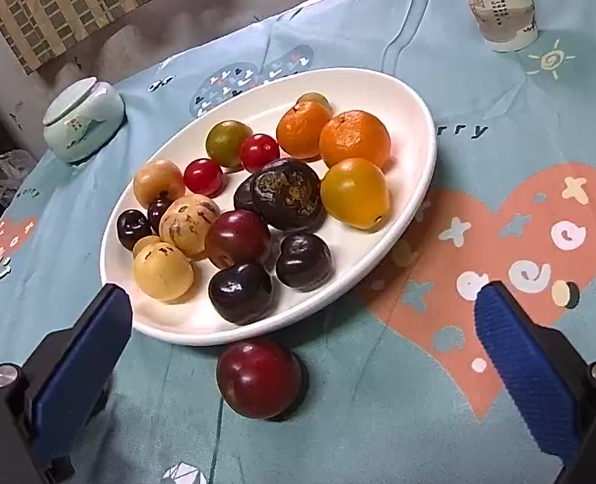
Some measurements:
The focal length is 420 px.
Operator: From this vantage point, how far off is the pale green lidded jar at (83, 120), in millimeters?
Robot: approx. 509 mm
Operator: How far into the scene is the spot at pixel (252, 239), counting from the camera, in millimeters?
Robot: approx. 236 mm
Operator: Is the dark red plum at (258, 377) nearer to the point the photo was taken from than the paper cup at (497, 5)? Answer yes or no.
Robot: yes
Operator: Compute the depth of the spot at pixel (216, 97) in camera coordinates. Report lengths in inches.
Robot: approx. 18.5 in
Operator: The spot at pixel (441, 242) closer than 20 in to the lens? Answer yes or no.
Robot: yes
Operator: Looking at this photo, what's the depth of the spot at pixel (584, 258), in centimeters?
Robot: approx. 16.9 cm
